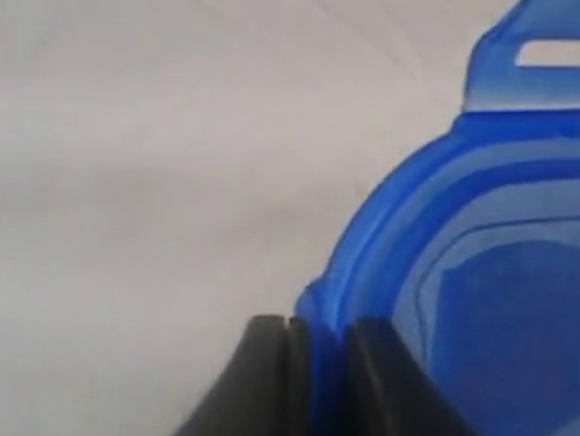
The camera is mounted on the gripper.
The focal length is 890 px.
I'd like the distance from the camera to the point at 29,350. Report lengths in m. 0.542
Let me know the depth of the point at 28,13. Report lengths in m. 0.500
How far is the point at 407,15 from where the picture was taken, in m? 0.483
Can you tell if the point at 425,73 is more than 1 m away from the camera? Reply YES or NO. NO.
i need the depth for the point at 177,94
Report lengths in m. 0.503
